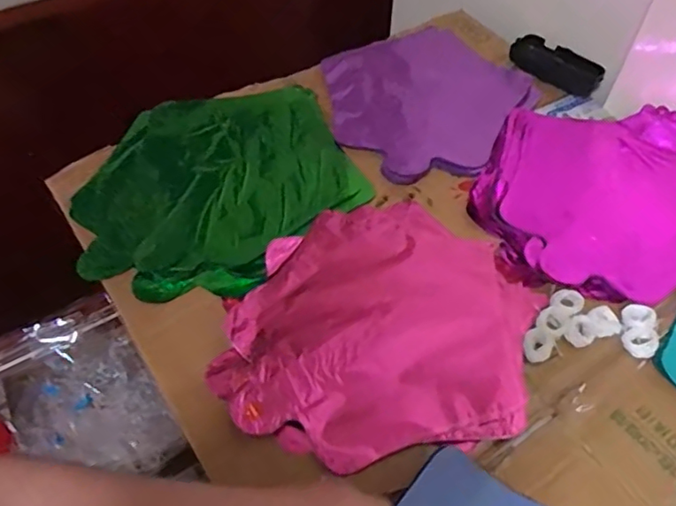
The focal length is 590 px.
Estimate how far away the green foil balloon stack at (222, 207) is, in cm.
58.8
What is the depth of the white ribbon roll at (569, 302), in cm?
50.6
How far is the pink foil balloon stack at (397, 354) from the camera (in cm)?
49.2
